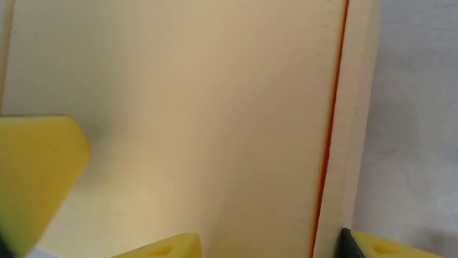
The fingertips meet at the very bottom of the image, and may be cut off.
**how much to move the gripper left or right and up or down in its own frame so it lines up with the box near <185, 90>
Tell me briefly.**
It's 2.7 centimeters left and 3.6 centimeters up.

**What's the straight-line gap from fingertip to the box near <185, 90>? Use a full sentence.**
The distance from the fingertips to the box near <185, 90> is 5.5 centimeters.

